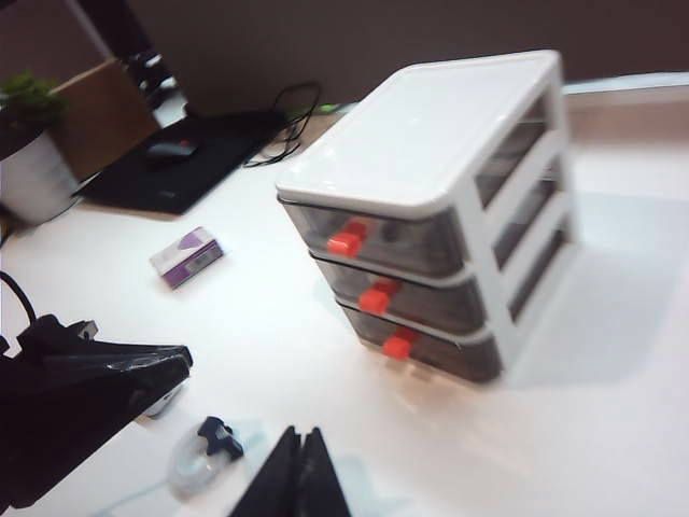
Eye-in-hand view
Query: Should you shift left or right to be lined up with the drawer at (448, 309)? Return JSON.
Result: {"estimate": "right"}
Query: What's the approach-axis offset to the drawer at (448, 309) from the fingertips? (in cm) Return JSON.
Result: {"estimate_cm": 17.4}
